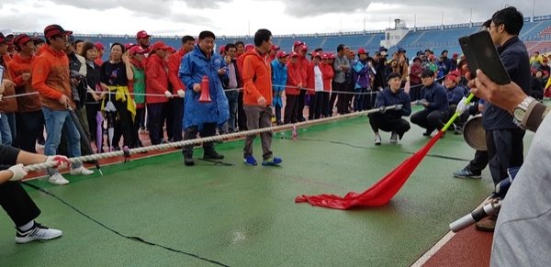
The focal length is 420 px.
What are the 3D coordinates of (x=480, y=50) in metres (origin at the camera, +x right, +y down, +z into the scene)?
(0.68, -0.27, 1.38)

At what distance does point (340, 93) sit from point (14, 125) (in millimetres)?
7630

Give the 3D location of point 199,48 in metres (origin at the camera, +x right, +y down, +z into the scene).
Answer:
(-1.03, -1.16, 5.69)

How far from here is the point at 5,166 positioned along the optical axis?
11.3 feet

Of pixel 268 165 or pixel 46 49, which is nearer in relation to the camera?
pixel 46 49

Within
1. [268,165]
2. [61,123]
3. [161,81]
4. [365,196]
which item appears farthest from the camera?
[161,81]

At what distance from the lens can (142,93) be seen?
6859 millimetres

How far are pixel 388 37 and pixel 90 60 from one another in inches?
1686

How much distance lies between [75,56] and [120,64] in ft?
2.90

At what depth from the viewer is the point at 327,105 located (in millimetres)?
10742

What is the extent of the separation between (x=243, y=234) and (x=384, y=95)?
15.6ft

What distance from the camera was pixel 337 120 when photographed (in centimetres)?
1025

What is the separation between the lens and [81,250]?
3.21 metres

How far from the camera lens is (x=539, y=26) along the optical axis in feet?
120

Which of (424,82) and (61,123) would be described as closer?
(61,123)

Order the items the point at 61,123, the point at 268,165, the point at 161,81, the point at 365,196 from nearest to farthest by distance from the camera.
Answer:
the point at 365,196, the point at 61,123, the point at 268,165, the point at 161,81

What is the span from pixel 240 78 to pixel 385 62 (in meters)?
5.37

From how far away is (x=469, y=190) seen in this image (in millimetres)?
4676

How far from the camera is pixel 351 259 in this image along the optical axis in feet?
9.85

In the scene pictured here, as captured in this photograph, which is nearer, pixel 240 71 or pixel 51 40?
pixel 51 40

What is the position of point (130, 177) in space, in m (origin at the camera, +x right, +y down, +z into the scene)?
(-1.81, 0.55, 5.22)

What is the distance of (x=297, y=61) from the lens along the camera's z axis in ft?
31.1

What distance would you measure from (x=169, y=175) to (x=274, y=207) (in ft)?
5.91
